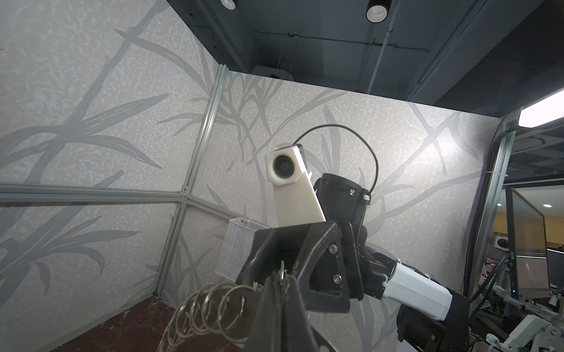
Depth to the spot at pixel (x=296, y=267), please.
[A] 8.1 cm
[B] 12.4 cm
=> [B]
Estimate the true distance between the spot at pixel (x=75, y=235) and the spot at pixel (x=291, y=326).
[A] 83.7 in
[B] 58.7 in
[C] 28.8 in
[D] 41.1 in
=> [C]
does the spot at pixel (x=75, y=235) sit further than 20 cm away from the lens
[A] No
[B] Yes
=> [B]
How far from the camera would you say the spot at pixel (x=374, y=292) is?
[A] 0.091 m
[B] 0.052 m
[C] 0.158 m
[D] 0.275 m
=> [D]
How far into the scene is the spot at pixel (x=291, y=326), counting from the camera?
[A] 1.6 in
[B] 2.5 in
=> [B]
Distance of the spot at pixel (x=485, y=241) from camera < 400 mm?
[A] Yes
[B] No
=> [B]
